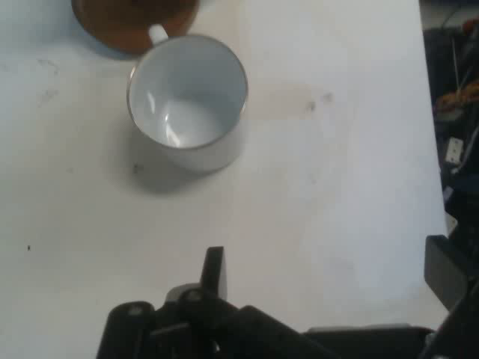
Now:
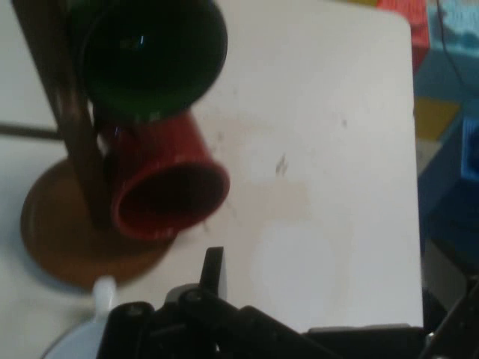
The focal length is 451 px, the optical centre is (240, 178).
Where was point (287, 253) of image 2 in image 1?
out of view
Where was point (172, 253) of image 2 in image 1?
[203, 20]
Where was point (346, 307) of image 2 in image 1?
[357, 25]
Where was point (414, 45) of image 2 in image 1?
out of view
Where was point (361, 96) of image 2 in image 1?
out of view
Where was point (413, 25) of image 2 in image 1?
out of view
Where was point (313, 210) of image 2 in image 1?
out of view
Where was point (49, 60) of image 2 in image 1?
out of view
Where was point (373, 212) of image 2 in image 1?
out of view
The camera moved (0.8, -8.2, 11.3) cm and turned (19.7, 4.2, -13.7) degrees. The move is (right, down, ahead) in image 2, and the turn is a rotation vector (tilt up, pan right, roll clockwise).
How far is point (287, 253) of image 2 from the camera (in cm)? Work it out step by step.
In image 1: out of view, so can't triangulate
Estimated depth ≈ 46.3 cm
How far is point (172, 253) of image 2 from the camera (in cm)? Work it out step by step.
In image 1: (203, 20)
Lens distortion: small
With the camera's turn undone = (203, 20) rotated by (-19.7, -4.2, 13.7) degrees = (191, 172)
Shift in y = 172 − 253 = -81 px
Pixels from centre = 172 − 178 = -6 px
Depth = (focal length × move down − pixels from centre × move ahead) ÷ shift = (451 × (-8.2) − (-6) × 11.3) ÷ (-81) = (-3698.2 − (-67.8)) ÷ (-81) = -3630.4 ÷ (-81) = 44.8 cm
